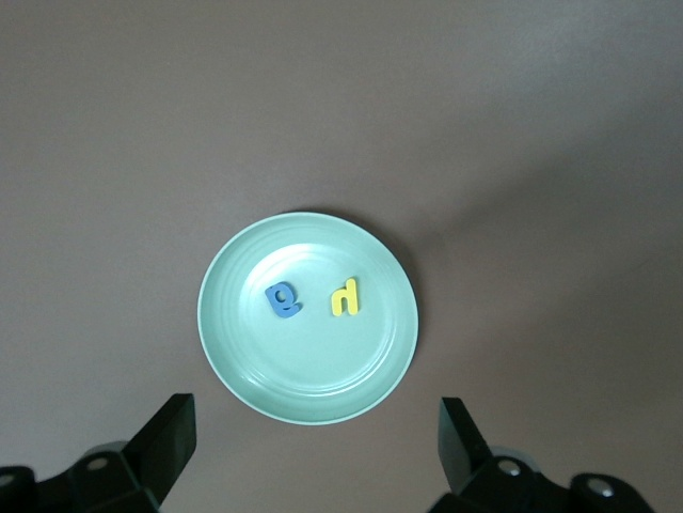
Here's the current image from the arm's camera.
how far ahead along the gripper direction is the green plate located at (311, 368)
9.0 inches

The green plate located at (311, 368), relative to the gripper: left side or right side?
left

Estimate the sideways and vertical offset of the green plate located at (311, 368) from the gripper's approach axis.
0.9 inches to the left; 2.4 inches down

